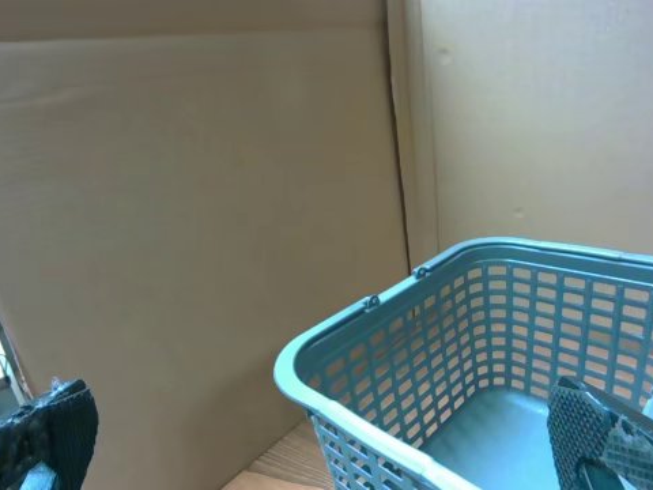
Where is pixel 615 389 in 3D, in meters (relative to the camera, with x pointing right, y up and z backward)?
(0.384, -0.193, -0.581)

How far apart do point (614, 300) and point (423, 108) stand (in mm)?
520

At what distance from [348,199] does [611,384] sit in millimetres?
481

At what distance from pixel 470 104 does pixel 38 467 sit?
896mm

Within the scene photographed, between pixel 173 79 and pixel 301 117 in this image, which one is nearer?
pixel 173 79

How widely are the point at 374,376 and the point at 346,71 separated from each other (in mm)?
510

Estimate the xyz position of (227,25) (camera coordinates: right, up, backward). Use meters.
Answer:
(-0.130, 0.289, -0.579)

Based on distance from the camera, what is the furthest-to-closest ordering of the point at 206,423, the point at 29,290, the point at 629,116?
the point at 629,116, the point at 206,423, the point at 29,290

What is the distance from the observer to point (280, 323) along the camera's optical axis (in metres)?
0.701

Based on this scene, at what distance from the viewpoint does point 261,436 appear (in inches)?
27.22

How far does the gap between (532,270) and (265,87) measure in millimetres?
458

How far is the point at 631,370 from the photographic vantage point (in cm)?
54.6

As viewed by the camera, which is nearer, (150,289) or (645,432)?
(645,432)

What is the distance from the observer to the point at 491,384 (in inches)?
27.80

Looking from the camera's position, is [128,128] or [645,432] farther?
[128,128]

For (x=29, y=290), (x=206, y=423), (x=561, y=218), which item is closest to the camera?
(x=29, y=290)

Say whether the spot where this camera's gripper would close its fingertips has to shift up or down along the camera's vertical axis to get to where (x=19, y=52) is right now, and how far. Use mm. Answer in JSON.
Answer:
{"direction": "up", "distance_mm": 219}

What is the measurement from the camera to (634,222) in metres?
0.730

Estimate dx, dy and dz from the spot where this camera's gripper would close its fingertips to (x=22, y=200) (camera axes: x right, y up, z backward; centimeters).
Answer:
(-30.0, 7.8, -33.8)

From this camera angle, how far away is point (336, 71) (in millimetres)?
742

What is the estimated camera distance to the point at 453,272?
632 mm

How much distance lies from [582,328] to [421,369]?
0.733 ft

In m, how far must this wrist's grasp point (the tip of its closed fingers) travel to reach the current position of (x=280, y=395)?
0.656

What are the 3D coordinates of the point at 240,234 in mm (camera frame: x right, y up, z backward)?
(-122, 14, -627)

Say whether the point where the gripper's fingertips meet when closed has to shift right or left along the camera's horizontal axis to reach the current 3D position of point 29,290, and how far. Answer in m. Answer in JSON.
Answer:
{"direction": "left", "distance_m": 0.301}

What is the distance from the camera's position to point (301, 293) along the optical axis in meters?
0.726

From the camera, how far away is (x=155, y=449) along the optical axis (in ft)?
1.840
